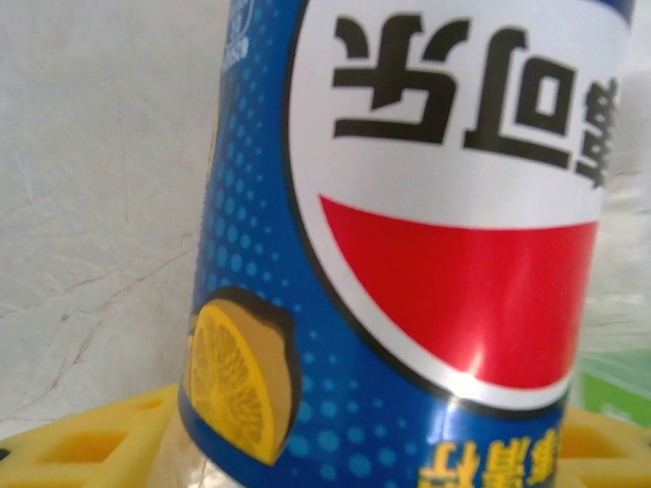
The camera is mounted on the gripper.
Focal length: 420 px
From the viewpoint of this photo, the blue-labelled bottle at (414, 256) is 4.9cm away.
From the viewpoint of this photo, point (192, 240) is 11.7cm away.
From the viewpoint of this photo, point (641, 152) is 13.8cm away.
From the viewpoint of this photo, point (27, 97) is 11.0cm away.
